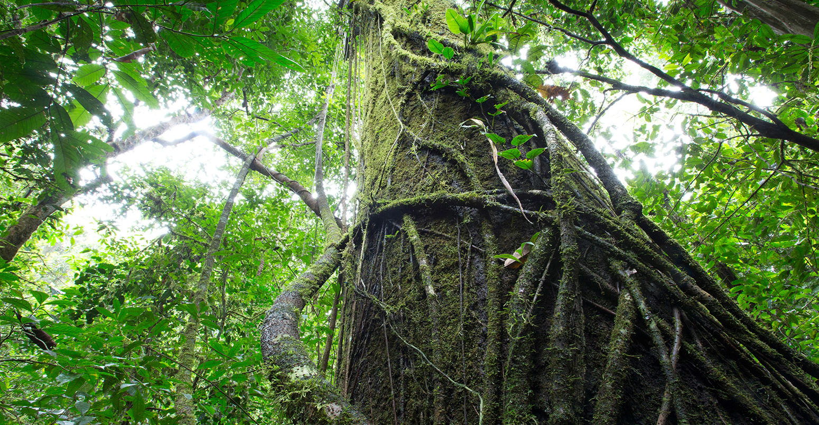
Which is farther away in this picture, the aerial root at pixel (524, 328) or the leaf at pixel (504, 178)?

leaf

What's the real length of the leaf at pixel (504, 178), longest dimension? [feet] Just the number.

1.7

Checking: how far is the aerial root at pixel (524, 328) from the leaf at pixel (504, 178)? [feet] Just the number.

2.7

